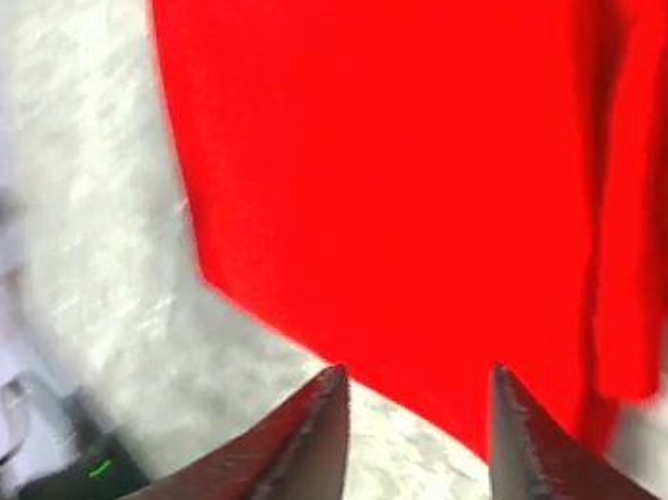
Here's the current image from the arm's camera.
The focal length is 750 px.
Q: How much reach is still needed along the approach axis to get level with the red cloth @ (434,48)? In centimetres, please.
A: Estimated 9.9 centimeters.
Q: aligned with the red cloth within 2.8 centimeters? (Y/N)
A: Y
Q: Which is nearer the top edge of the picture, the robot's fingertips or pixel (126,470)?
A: The robot's fingertips are closer to the top edge than pixel (126,470).
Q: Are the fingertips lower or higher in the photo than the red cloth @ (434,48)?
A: In the photo, the fingertips appear lower than the red cloth @ (434,48).
